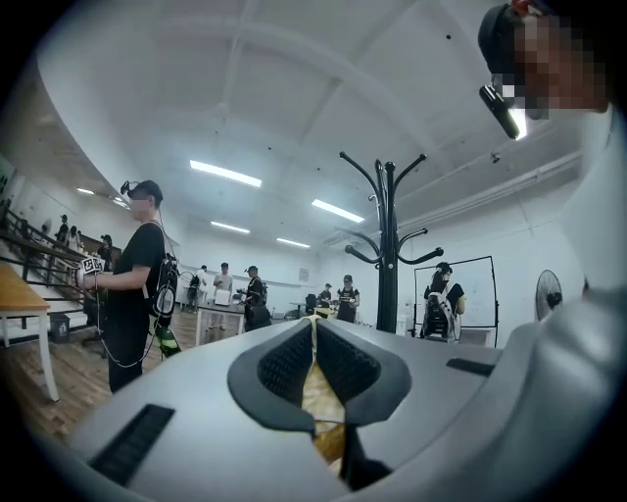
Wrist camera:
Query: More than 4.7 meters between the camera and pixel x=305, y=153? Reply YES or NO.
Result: NO
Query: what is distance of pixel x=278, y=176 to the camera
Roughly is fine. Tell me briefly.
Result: From the lens, pixel x=278, y=176 is about 3.1 meters away.
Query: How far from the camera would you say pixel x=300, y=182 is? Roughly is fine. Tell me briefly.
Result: Pixel x=300, y=182 has a depth from the camera of 3.2 meters.
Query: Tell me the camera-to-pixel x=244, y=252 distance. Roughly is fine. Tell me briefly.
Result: From where the picture was taken, pixel x=244, y=252 is about 5.2 meters away.
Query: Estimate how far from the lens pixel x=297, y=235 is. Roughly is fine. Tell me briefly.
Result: From the viewpoint of this photo, pixel x=297, y=235 is 5.7 meters away.
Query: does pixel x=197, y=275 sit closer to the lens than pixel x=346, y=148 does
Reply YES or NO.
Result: NO
